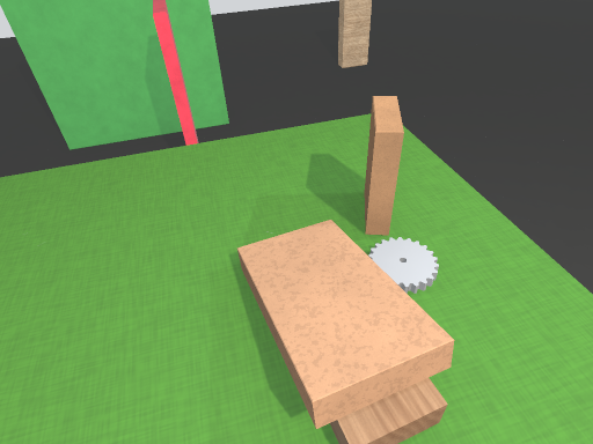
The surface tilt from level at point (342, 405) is 79 deg.
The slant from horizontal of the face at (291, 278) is 11 deg.
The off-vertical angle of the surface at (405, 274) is 90 deg.
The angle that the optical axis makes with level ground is 40 deg.
